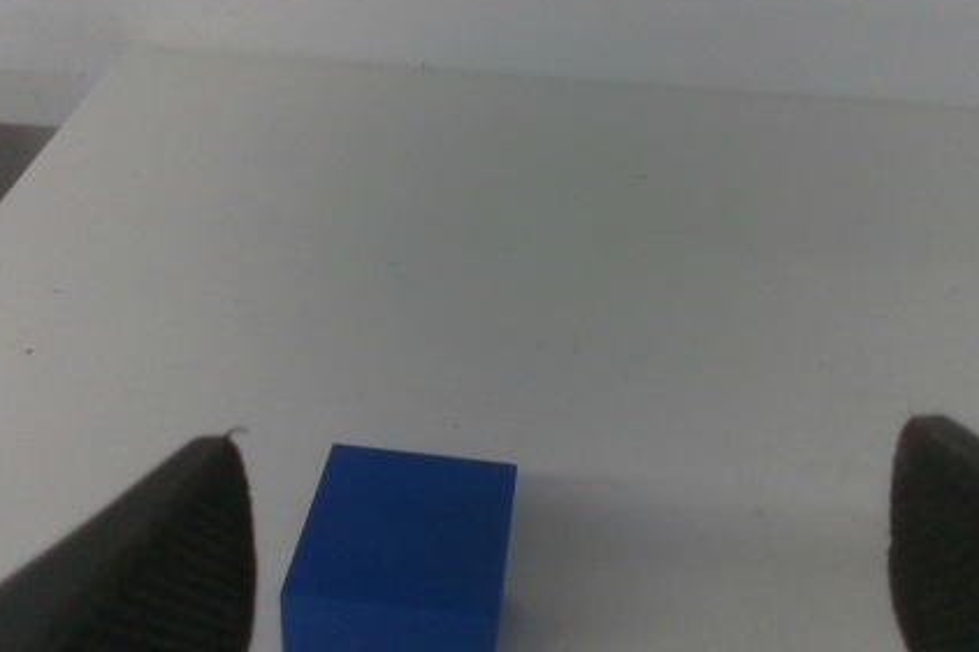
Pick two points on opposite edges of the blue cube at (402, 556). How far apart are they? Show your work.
True size ~ 5.0 cm
Edges: (298, 545), (503, 568)
Size in pixels = sqrt((503 - 298)**2 + (568 - 545)**2) = 206 px
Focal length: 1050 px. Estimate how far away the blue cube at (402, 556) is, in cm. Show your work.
Depth = focal length * true size / size in pixels = 1050 * 5.0 / 206 = 25.5 cm
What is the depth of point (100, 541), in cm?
9.1
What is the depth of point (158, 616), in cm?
9.3
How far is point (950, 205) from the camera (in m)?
0.53
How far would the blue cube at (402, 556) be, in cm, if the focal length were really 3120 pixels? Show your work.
Depth = focal length * true size / size in pixels = 3120 * 5.0 / 206 = 75.7 cm
